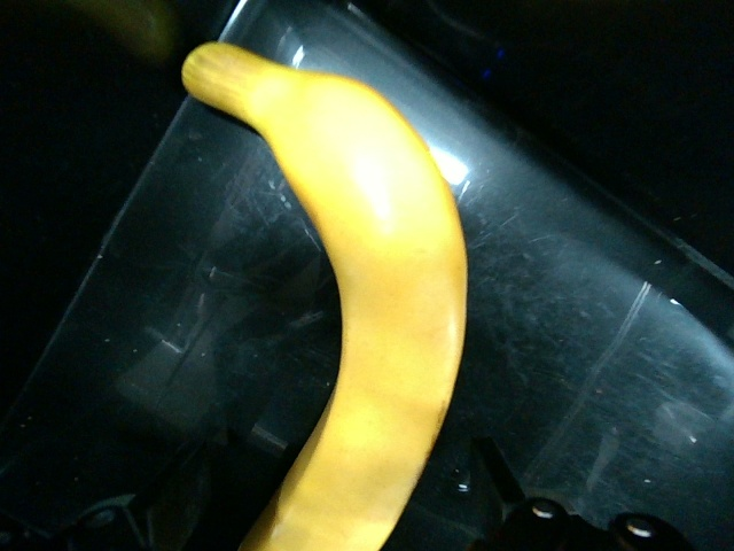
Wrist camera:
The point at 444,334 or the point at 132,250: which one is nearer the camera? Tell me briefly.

The point at 444,334.

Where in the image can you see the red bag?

I can't answer that: there isn't a red bag in the photo.

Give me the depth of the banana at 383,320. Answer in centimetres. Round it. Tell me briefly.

Maybe 11 cm.

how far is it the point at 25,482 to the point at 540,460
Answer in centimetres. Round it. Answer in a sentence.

My estimate is 19 cm.

